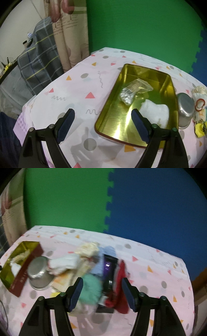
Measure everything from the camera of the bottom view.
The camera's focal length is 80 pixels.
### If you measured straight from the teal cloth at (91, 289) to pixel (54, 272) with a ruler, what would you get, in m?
~0.100 m

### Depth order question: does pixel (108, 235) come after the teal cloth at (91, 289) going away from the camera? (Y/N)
Y

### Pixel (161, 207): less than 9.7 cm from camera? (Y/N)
N

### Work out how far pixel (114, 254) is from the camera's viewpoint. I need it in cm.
~24.0 cm

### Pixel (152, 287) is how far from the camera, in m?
~0.210 m

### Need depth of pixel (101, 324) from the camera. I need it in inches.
~5.4 in

